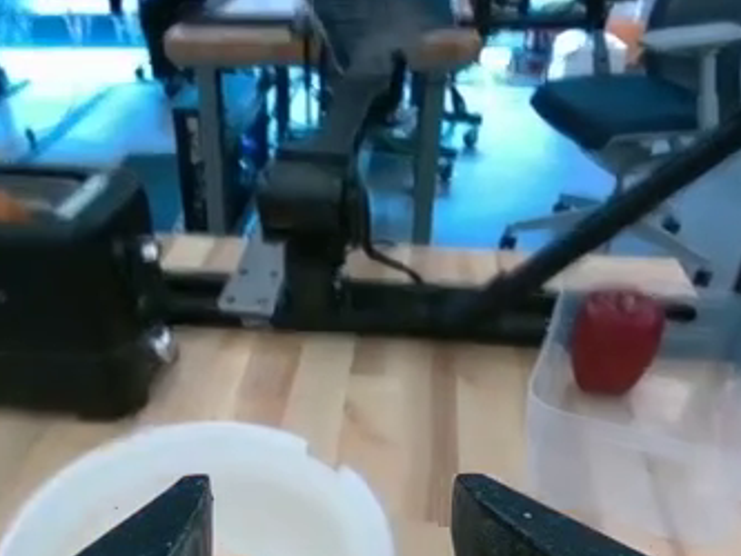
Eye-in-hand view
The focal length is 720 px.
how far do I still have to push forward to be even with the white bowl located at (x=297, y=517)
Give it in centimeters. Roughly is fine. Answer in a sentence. Looking down the gripper's axis, the fingertips are behind the white bowl located at (x=297, y=517) by 25 cm.
